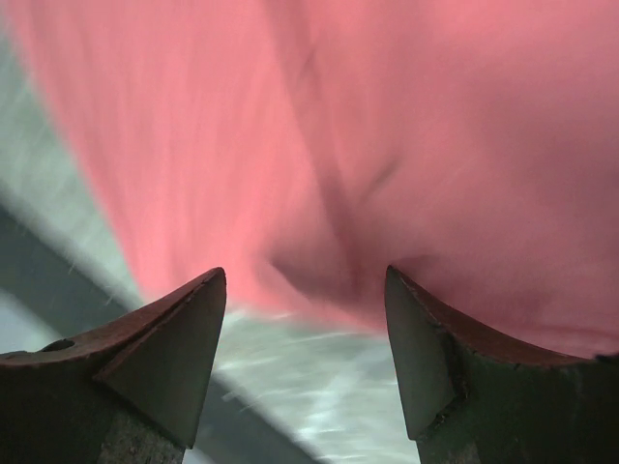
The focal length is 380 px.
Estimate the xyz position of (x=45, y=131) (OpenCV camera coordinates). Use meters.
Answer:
(-0.144, -0.052, 0.200)

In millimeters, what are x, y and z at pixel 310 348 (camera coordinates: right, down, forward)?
(-3, 62, 198)

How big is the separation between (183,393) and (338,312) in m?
0.088

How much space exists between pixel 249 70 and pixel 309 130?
0.030 m

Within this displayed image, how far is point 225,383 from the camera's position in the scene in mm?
255

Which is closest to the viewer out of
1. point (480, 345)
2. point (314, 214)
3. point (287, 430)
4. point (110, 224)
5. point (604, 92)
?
point (480, 345)

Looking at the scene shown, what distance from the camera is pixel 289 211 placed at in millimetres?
158

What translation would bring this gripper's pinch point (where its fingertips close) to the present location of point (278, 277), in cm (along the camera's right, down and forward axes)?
(-1.3, 0.4, 3.2)

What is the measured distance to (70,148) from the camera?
19.8cm

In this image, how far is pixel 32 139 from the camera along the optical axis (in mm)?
209

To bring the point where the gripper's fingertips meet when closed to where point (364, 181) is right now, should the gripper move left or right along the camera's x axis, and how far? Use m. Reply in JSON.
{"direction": "right", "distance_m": 0.022}

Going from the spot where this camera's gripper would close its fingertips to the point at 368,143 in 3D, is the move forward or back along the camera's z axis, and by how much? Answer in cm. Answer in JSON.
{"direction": "back", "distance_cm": 2.0}

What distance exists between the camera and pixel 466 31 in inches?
4.01

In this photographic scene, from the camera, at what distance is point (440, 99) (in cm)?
11.3

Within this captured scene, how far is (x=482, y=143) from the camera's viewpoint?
11.4cm

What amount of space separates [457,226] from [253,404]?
0.193 metres

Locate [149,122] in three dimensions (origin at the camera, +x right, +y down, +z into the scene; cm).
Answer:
(-7.4, -4.7, 16.6)

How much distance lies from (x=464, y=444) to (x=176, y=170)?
0.154 m

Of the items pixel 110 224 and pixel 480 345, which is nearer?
pixel 480 345

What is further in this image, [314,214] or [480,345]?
[314,214]

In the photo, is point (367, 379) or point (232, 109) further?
point (367, 379)

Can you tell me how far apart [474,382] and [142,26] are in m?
0.160

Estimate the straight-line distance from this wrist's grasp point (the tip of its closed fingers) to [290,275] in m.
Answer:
0.029

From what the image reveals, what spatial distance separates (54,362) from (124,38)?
139 mm

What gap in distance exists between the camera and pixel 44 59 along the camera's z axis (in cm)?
17.3

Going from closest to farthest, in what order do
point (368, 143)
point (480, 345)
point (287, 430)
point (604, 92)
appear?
point (480, 345)
point (604, 92)
point (368, 143)
point (287, 430)

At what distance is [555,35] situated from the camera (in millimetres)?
95
